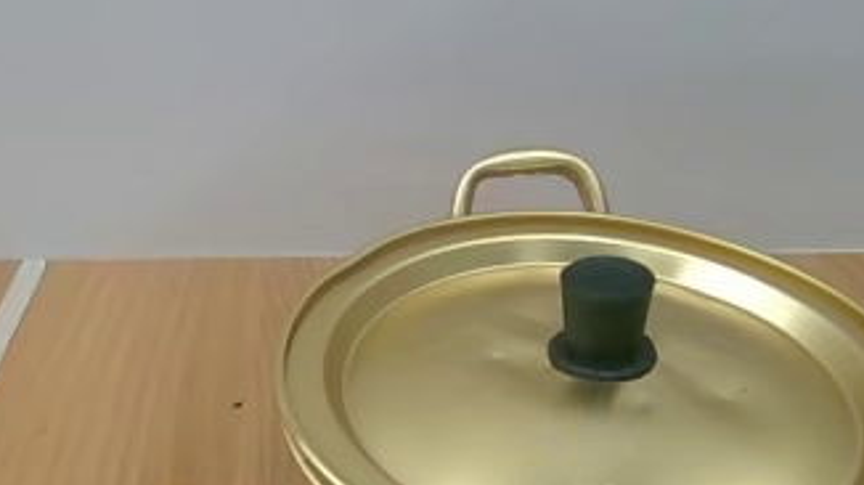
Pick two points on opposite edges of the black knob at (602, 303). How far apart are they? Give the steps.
Actual size ≈ 3.2 cm
Edge pixels: (602, 255), (602, 380)
Apparent size = 380 - 255 = 125 px
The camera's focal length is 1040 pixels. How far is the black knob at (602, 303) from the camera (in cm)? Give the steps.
Depth = focal length · actual size / apparent size = 1040 · 3.2 / 125 = 26.6 cm
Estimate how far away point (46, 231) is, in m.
0.48
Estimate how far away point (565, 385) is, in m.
0.26
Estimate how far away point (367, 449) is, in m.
0.25
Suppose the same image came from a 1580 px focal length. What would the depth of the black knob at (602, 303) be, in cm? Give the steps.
Depth = focal length · actual size / apparent size = 1580 · 3.2 / 125 = 40.4 cm
